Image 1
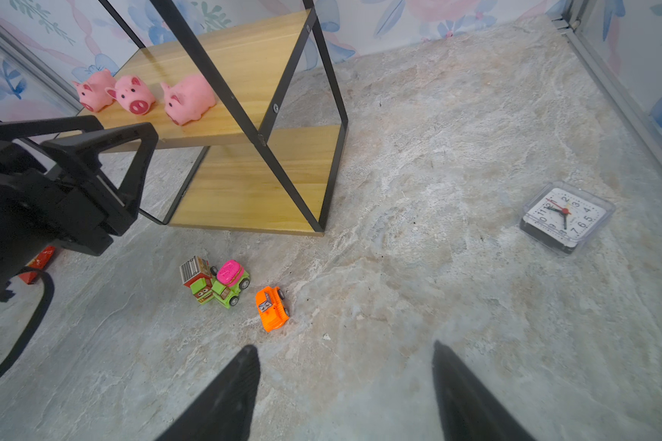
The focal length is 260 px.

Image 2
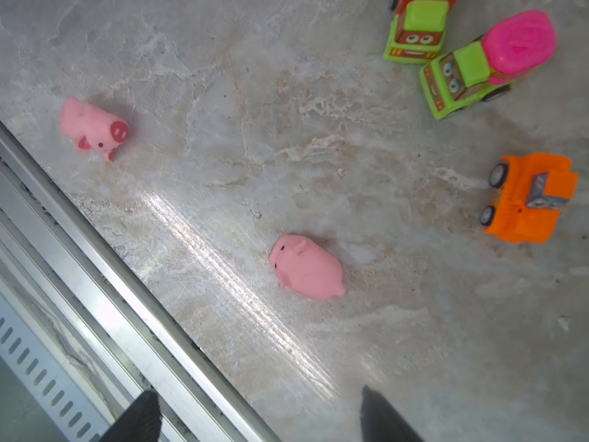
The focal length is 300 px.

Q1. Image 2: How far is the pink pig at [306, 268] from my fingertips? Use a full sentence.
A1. The pink pig at [306, 268] is located 92 millimeters from the end effector's fingertips.

